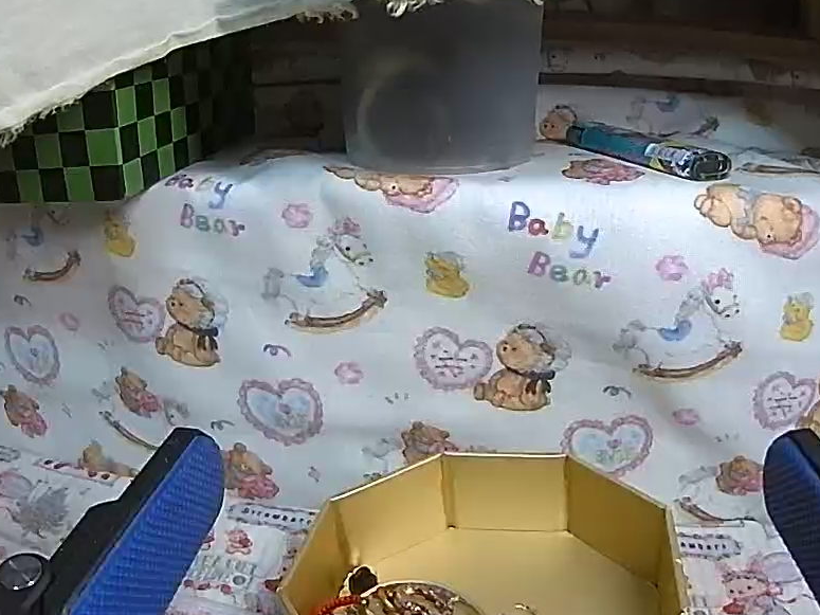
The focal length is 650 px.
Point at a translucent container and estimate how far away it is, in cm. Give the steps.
Location: (439, 87)
Endpoints: (342, 81), (538, 81)
Size in pixels = 538 - 342 = 196 px
Real size ≈ 7.4 cm
Depth = focal length · real size / size in pixels = 650 · 7.4 / 196 = 24.5 cm
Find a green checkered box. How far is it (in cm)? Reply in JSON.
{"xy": [163, 115], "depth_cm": 22.3}
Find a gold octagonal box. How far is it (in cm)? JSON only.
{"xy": [522, 531], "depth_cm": 24.2}
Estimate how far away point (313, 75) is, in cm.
31.4
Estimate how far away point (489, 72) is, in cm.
23.0
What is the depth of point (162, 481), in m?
0.083
